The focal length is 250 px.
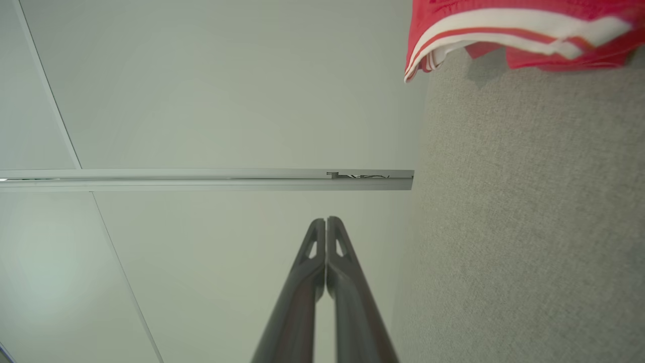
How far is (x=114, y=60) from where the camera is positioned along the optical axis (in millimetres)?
629

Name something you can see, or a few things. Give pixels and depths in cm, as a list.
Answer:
- garment [514,30]: 11.5 cm

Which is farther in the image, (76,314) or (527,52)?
(76,314)

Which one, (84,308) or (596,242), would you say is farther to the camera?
(84,308)

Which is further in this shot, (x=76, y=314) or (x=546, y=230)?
(x=76, y=314)

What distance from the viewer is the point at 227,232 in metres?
0.84

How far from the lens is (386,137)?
0.70m

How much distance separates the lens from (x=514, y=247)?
0.563 ft

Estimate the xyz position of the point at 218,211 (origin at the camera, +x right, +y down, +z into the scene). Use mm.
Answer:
(-331, 34, 808)

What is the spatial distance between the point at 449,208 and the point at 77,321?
137.4 centimetres

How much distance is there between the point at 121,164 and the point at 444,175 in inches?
34.95

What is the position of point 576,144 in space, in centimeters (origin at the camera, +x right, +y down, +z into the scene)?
(14.0, -3.1, 12.9)

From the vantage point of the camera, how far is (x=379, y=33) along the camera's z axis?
0.59 m

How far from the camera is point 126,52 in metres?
0.62

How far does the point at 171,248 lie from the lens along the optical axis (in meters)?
0.87

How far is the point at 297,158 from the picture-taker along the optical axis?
72.8 cm

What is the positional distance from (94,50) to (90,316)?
99.6 centimetres

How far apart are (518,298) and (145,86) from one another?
34.10 inches
